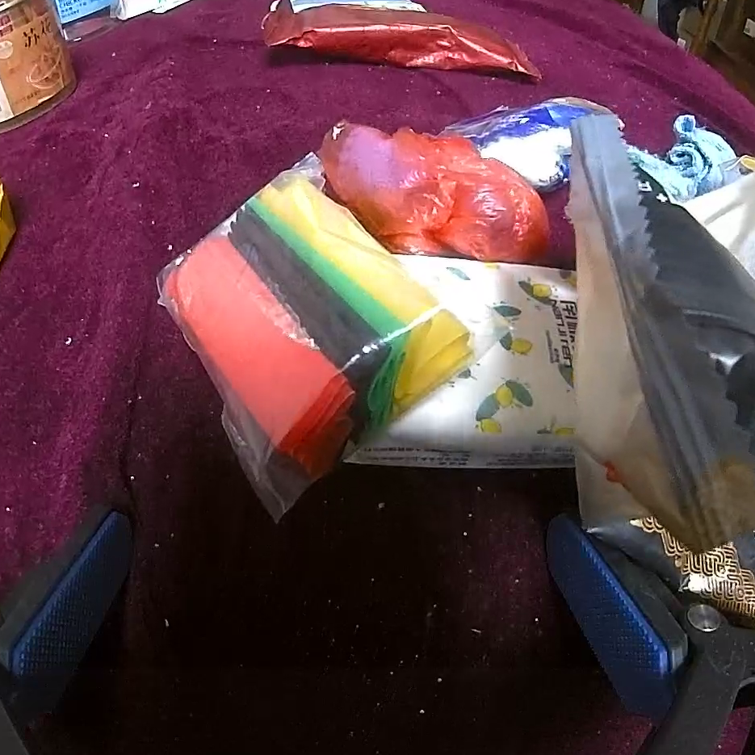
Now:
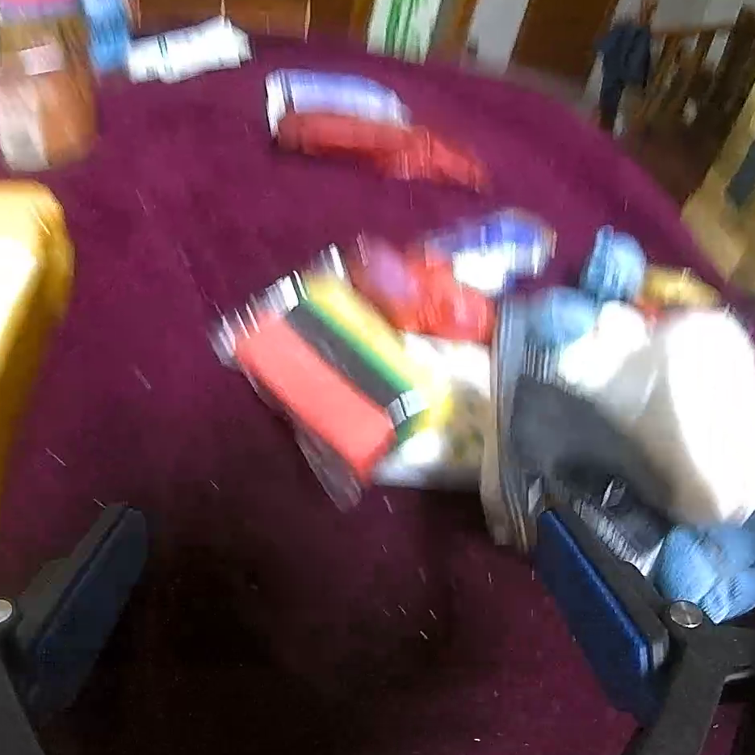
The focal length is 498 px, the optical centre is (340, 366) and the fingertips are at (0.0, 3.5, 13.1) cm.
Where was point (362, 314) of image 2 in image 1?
[330, 220]
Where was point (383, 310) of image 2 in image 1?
[368, 212]
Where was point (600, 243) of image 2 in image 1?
[680, 131]
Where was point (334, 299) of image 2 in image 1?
[288, 203]
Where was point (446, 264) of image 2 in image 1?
[463, 138]
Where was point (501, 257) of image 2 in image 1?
[552, 135]
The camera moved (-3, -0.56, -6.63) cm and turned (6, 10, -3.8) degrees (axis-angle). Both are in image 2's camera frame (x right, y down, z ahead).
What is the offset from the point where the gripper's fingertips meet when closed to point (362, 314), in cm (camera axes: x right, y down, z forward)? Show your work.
Match in image 1: (330, 220)
Lens distortion: small
Without the rotation = (330, 220) rotated by (-6, -10, 3.8) degrees = (251, 270)
Parallax in x = 251 - 362 = -111 px
Pixels from centre = 251 - 340 = -89 px
Depth = (focal length * move right - pixels from centre * move ahead) / parallax = (498 * (-3) - (-89) * (-6.63)) / (-111) = (-1494 - 590.07) / (-111) = -2084.07 / (-111) = 18.8 cm
Right of the camera = (x - centre x) * depth / focal length = (362 - 340) * 18.8 / 498 = 0.8 cm
Down from the camera = (y - centre y) * depth / focal length = (314 - 366) * 18.8 / 498 = -2.0 cm
From the fingertips = (right, down, depth) - fingertips = (0.8, -2.0, 18.8) - (0.0, 3.5, 13.1) = (0.8, -5.5, 5.7) cm
Between the fingers? no
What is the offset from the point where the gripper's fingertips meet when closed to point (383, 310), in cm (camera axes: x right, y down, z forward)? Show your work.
Match in image 1: (368, 212)
Lens distortion: small
Without the rotation = (368, 212) rotated by (-6, -10, 3.8) degrees = (289, 266)
Parallax in x = 289 - 383 = -94 px
Pixels from centre = 289 - 340 = -51 px
Depth = (focal length * move right - pixels from centre * move ahead) / parallax = (498 * (-3) - (-51) * (-6.63)) / (-94) = (-1494 - 338.13) / (-94) = -1832.13 / (-94) = 19.5 cm
Right of the camera = (x - centre x) * depth / focal length = (383 - 340) * 19.5 / 498 = 1.7 cm
Down from the camera = (y - centre y) * depth / focal length = (310 - 366) * 19.5 / 498 = -2.2 cm
From the fingertips = (right, down, depth) - fingertips = (1.7, -2.2, 19.5) - (0.0, 3.5, 13.1) = (1.7, -5.7, 6.4) cm
Between the fingers? no
